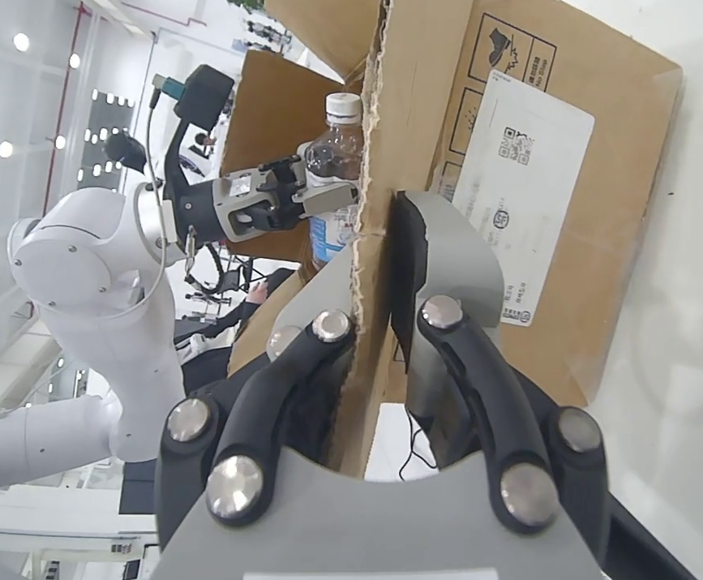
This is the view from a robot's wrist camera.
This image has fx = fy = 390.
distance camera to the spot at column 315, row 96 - 42.9 centimetres
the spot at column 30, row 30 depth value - 602.1 centimetres
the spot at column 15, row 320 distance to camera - 740.4 centimetres
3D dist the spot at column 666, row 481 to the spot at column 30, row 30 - 912.7 centimetres
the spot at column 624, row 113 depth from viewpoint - 18.7 centimetres
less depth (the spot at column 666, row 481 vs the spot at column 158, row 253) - the spot at column 666, row 481
